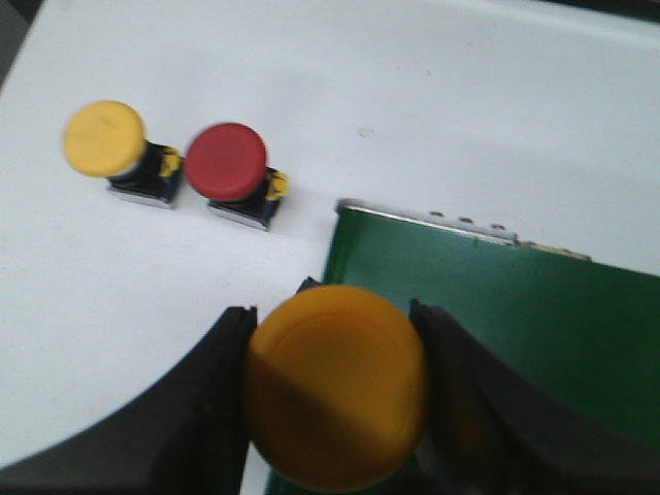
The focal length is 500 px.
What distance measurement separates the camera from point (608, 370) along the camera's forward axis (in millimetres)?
211

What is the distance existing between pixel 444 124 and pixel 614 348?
15.8 centimetres

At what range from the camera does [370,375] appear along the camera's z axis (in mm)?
98

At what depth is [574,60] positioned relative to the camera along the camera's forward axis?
322mm

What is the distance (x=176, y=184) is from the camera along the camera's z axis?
0.969 ft

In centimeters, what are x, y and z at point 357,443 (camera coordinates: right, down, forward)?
(0.5, 4.1, 9.5)

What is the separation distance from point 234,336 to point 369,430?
0.032 metres

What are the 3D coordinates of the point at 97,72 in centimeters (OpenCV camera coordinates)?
(-15.0, -9.8, 32.9)

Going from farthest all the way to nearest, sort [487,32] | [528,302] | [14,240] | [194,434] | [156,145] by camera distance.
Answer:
[487,32]
[14,240]
[156,145]
[528,302]
[194,434]

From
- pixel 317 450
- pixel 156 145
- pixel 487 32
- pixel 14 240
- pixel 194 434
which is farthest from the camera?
pixel 487 32

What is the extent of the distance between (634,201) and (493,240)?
12.7cm

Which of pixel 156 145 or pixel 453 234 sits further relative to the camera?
pixel 156 145

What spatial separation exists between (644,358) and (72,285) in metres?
0.292

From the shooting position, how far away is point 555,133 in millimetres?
309

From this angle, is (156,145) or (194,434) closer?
(194,434)

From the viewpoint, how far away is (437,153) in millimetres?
307

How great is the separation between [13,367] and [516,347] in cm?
26.6

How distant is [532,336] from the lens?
215 mm

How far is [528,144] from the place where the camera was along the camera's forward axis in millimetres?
307

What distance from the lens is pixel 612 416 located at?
0.680ft

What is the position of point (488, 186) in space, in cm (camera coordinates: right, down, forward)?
(9.3, -2.3, 30.0)

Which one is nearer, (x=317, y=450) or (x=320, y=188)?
(x=317, y=450)

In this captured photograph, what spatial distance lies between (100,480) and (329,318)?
0.051m
